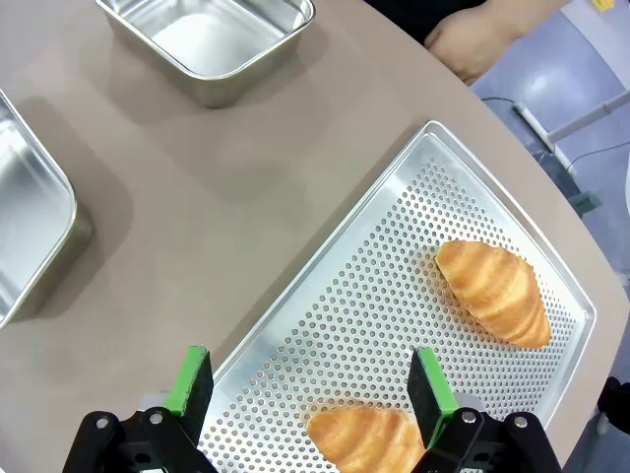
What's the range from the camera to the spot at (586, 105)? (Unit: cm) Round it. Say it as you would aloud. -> One hundred sixty-seven centimetres
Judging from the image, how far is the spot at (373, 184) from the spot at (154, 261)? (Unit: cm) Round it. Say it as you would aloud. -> Eighteen centimetres
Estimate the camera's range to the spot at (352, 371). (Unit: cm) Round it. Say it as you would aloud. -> Twenty-six centimetres
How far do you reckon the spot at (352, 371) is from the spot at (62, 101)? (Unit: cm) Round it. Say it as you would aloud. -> Thirty-four centimetres
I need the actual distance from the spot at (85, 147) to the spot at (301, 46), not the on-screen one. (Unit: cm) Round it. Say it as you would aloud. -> Twenty-one centimetres
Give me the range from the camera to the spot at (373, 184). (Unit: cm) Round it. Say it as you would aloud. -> Twenty-eight centimetres
